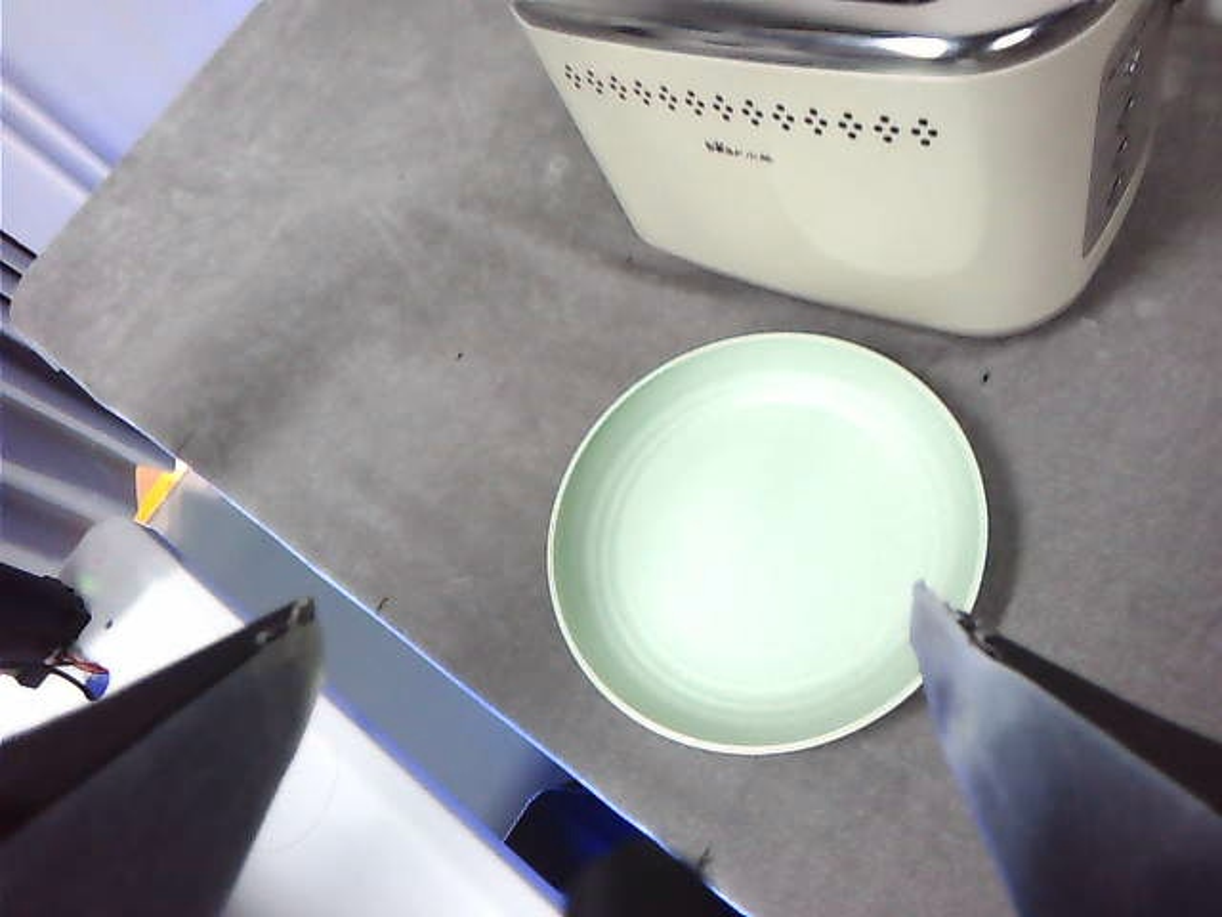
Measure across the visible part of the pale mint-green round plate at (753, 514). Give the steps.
Real size ≈ 19.9 cm
Edge pixels: (643, 722), (887, 359)
Size in pixels = √((887 − 643)² + (722 − 359)²) = 437 px
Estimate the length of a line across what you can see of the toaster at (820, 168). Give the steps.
Real size ≈ 24.3 cm
Edge pixels: (602, 168), (1144, 168)
Size in pixels = 1144 − 602 = 542 px
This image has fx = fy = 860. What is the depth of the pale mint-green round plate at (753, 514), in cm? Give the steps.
Depth = focal length × real size / size in pixels = 860 × 19.9 / 437 = 39.2 cm
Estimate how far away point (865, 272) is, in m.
0.387
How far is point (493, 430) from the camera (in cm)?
49.7
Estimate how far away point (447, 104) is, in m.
0.646
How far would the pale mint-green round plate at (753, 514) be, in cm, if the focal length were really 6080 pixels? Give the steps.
Depth = focal length × real size / size in pixels = 6080 × 19.9 / 437 = 276.9 cm
